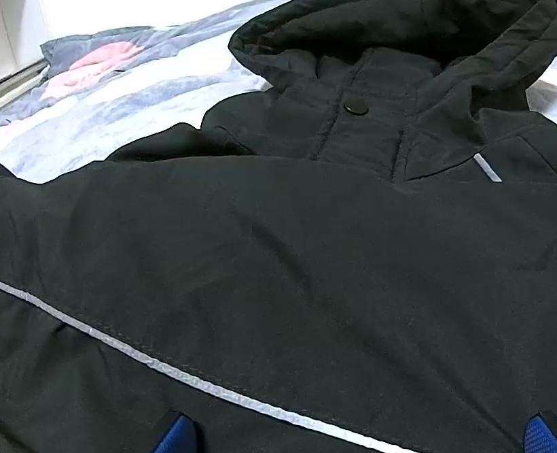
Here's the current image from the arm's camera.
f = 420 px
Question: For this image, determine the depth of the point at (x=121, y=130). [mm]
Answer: 403 mm

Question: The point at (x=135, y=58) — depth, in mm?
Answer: 797 mm

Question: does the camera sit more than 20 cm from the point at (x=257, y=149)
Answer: yes

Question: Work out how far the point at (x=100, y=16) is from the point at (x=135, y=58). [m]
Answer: 0.316 m

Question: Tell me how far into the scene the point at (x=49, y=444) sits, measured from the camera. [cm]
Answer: 11.8 cm

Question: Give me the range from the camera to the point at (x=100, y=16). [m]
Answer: 0.944 m

